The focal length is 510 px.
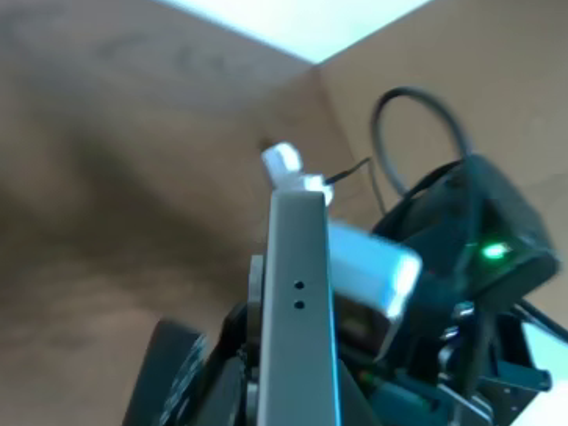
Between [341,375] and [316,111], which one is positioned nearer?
[341,375]

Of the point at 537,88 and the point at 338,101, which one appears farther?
the point at 338,101

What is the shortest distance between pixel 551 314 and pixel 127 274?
860mm

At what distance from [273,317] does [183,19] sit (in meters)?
0.66

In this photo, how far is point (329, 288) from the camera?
0.290ft

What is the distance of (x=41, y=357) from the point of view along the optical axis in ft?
1.07

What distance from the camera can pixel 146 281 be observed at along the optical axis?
43.2 cm

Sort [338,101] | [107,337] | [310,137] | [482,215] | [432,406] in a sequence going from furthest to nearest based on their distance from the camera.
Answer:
[338,101] > [310,137] > [107,337] > [482,215] > [432,406]

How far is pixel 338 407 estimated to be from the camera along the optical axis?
0.241 feet

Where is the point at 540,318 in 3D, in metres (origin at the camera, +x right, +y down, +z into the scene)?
(0.153, 0.063, 0.298)

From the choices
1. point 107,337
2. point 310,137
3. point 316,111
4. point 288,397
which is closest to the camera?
point 288,397

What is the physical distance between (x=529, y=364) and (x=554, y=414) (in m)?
0.03

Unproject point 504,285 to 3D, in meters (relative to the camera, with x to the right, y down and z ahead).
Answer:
(0.101, 0.033, 0.229)

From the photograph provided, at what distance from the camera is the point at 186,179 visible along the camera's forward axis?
53.9 centimetres

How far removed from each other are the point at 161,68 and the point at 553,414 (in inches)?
19.66

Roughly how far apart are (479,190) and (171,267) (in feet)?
1.02

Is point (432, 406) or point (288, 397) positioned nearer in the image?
point (288, 397)

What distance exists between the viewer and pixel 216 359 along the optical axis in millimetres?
203

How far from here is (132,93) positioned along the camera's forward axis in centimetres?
51.1

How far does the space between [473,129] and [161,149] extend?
0.70 meters

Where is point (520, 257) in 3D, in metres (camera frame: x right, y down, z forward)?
(0.103, 0.019, 0.218)

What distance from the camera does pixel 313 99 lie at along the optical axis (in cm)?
102.1

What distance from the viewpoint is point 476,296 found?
23.2 centimetres
